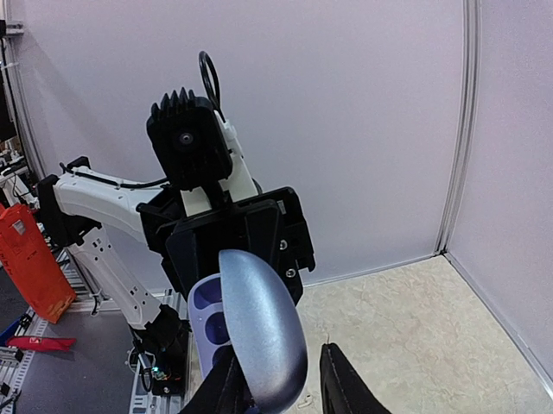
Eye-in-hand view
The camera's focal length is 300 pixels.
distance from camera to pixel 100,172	0.562 meters
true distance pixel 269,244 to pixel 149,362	0.485 meters
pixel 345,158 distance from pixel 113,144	0.499 meters
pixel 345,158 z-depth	0.633 meters
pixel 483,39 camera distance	0.485 meters
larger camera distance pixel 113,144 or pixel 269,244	pixel 113,144
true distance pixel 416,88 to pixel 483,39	0.221 meters
